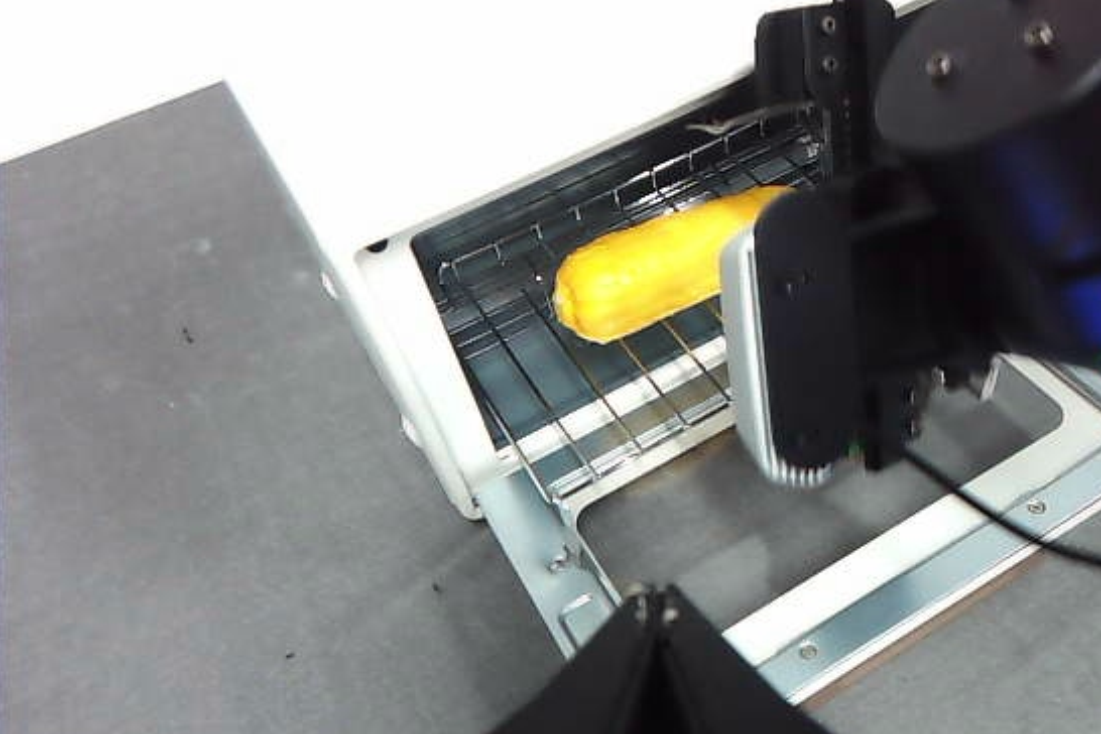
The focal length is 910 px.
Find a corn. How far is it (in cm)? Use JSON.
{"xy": [652, 279], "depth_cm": 38.1}
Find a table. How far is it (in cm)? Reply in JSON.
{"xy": [180, 452], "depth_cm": 51.1}
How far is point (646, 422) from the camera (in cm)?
45.4
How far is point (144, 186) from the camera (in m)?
0.66
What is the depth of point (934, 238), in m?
0.23
